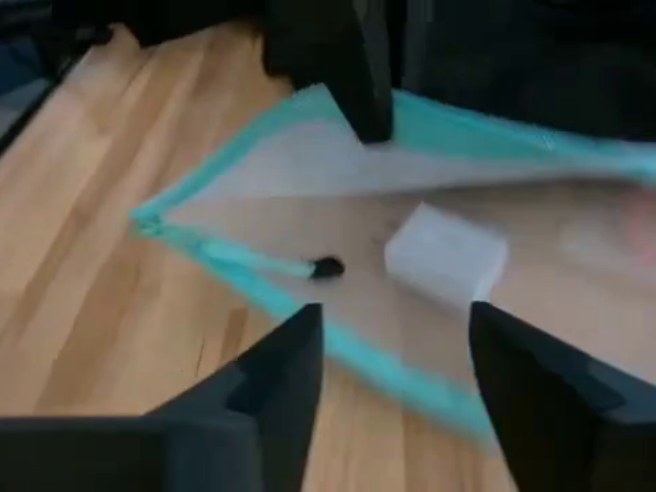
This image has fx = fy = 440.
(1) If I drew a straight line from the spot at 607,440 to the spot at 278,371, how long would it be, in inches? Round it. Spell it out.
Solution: Two inches.
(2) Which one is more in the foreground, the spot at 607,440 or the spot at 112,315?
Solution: The spot at 607,440.
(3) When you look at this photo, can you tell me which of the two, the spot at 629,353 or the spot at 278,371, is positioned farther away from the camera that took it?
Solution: The spot at 629,353.
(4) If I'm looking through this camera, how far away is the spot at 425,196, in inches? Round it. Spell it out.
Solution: Ten inches.
